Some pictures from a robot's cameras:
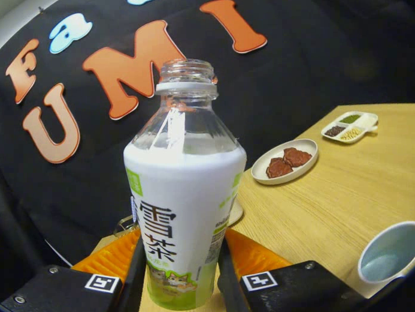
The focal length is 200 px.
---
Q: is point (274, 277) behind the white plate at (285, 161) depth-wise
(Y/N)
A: N
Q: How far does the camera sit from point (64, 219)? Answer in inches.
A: 25.0
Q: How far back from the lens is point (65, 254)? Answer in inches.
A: 24.7
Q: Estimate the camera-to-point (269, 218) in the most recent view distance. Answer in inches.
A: 14.0
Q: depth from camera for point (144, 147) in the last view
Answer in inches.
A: 3.1
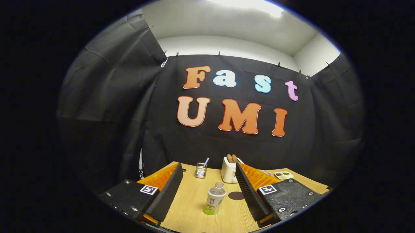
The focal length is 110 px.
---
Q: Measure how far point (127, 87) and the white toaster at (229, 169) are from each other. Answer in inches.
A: 38.7
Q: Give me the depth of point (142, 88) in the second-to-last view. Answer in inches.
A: 22.5
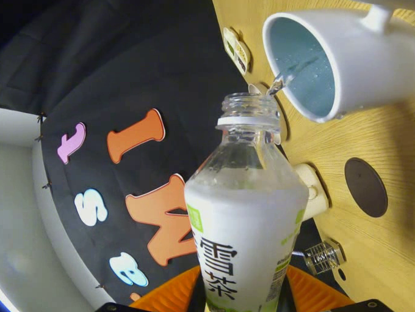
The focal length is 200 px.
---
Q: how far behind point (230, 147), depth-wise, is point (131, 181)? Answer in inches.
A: 27.7
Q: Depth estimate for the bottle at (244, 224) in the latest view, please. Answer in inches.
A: 2.8
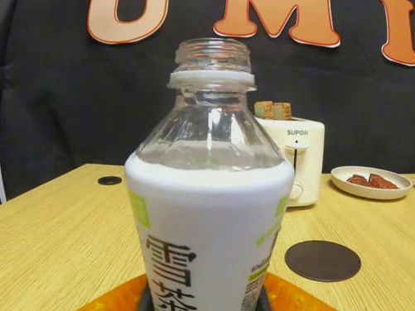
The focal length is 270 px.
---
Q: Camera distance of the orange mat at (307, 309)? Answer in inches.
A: 3.7
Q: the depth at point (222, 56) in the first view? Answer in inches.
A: 23.2
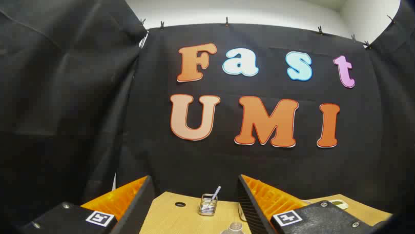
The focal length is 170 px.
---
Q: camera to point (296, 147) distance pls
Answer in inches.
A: 32.2
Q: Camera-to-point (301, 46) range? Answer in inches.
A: 38.3
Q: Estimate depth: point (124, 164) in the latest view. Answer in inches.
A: 36.1
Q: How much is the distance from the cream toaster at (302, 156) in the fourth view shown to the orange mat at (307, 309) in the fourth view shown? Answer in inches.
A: 12.8
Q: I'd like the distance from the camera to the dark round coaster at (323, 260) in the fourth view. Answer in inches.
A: 10.2
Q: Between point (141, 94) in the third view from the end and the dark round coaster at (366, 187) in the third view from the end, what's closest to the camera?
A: dark round coaster at (366, 187) in the third view from the end
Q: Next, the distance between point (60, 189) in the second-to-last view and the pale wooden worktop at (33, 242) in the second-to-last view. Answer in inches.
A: 8.8
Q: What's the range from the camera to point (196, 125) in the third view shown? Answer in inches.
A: 29.4
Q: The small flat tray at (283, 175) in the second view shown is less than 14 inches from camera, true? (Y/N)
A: N
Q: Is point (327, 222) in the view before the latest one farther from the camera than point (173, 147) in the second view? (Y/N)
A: N
